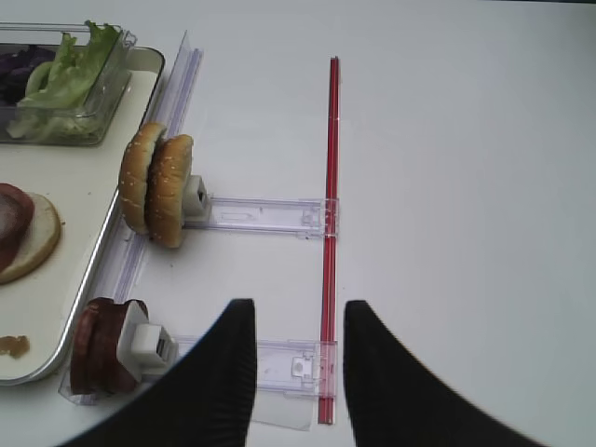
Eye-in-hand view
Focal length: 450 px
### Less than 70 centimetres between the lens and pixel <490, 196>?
yes

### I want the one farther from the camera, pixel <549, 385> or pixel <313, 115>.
pixel <313, 115>

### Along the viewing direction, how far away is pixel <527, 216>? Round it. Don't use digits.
forty-one centimetres

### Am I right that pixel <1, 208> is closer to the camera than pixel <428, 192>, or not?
yes

